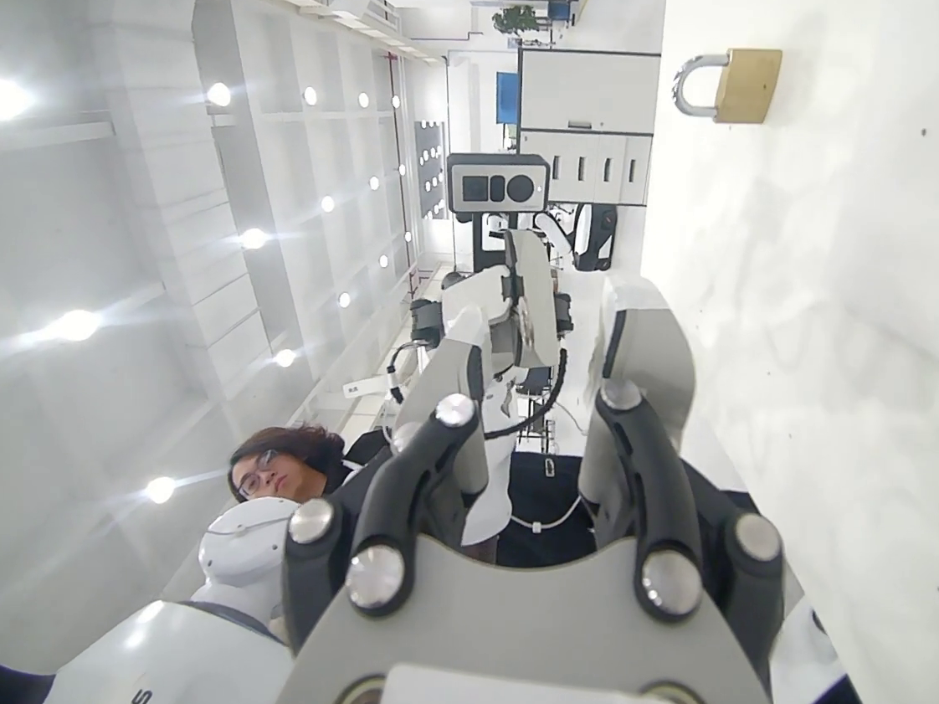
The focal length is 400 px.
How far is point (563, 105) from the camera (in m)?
2.172
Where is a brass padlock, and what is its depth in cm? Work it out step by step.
Position in the image: (749, 72)
Edges: (726, 122), (728, 51)
Span in pixels = √((728 - 726)² + (122 - 51)²) = 71 px
True span ≈ 4.3 cm
Distance = focal length × true span / span in pixels = 400 × 4.3 / 71 = 24.2 cm
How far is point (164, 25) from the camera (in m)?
2.903
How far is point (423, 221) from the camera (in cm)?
656.4
